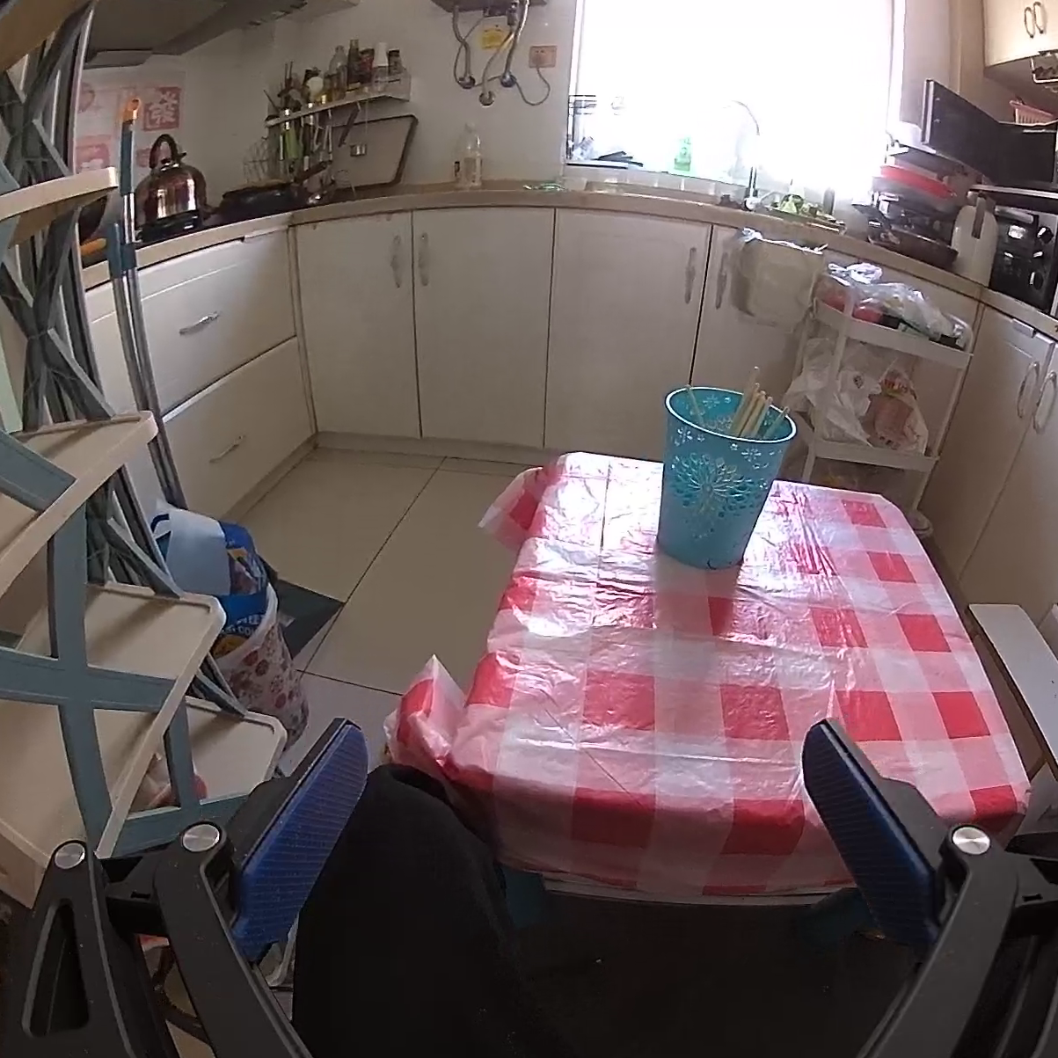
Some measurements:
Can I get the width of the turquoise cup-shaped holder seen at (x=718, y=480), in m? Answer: Looks like 0.108 m.
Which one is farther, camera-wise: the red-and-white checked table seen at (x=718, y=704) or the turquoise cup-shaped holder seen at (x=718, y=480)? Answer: That's the turquoise cup-shaped holder.
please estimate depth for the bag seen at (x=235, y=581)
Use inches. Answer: Roughly 26.6 in.
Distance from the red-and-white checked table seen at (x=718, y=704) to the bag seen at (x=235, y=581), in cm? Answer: Around 67.4 cm.
